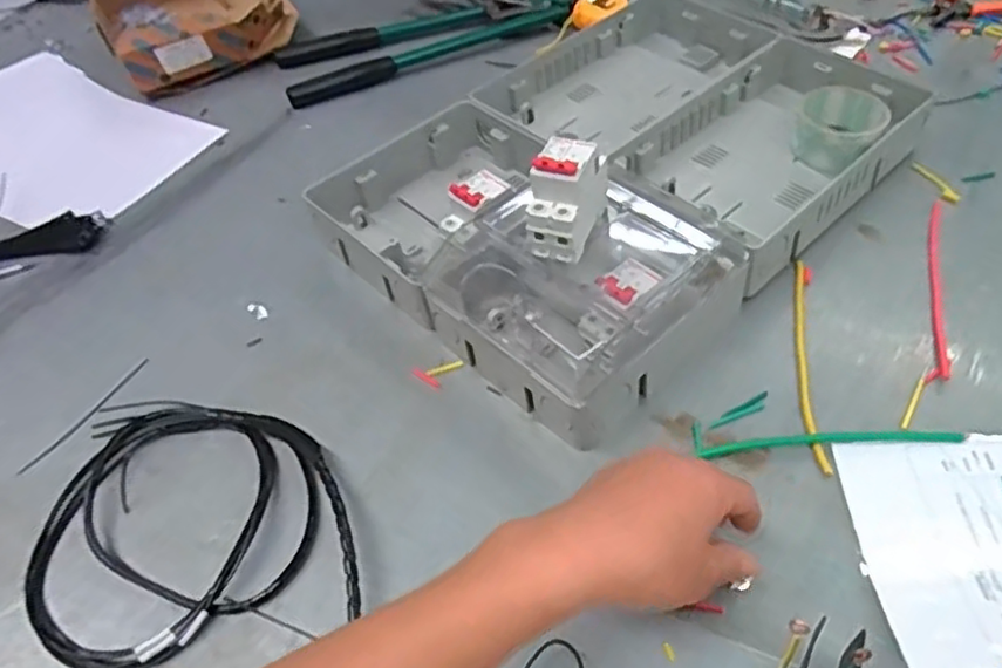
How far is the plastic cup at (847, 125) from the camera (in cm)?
73.5
